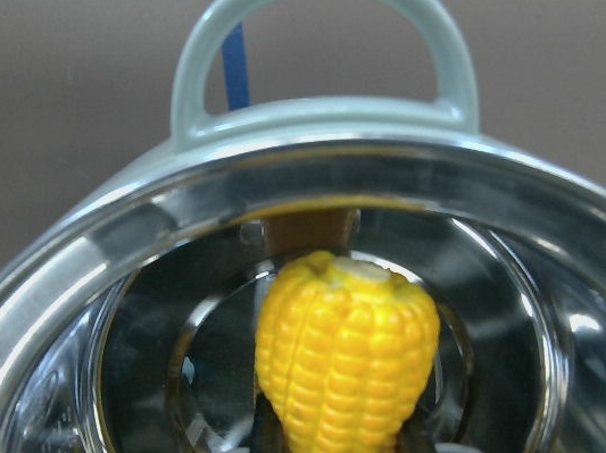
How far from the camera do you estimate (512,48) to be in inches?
9.46

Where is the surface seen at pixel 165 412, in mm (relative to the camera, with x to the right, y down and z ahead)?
(-58, 78, 218)

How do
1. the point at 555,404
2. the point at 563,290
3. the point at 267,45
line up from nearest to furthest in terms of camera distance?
the point at 563,290, the point at 555,404, the point at 267,45

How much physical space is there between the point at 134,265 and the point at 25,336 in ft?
0.104

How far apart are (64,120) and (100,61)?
32 mm

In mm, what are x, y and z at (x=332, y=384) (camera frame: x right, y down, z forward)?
(7, 36, 120)

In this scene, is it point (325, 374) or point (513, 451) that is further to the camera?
point (513, 451)

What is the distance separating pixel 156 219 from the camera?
0.116m

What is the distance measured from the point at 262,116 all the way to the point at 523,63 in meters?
0.170

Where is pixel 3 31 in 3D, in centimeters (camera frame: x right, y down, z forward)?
(-13.0, -8.5, 22.7)

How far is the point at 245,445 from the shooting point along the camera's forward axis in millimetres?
226

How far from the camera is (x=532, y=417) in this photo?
19.8 centimetres

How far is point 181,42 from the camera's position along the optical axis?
232 millimetres

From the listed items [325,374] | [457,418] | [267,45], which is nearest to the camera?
[325,374]

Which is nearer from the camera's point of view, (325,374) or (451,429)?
(325,374)

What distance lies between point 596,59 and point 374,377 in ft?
0.670

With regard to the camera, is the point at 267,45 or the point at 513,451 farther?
the point at 267,45

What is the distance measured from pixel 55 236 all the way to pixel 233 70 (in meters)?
0.143

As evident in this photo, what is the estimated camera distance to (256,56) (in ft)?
0.771

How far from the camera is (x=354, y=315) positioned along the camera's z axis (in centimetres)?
11.9

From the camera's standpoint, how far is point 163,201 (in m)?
0.114

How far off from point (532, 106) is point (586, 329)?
0.389 feet

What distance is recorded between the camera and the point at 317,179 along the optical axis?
11.6 centimetres
